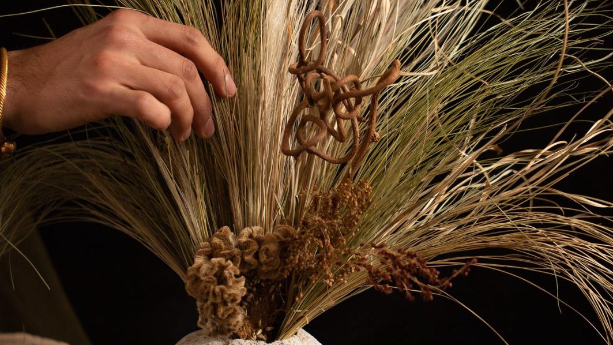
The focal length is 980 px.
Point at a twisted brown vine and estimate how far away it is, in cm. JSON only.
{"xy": [330, 102], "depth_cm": 49.7}
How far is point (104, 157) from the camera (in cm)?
63.7
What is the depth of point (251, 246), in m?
0.534
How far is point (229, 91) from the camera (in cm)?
56.1
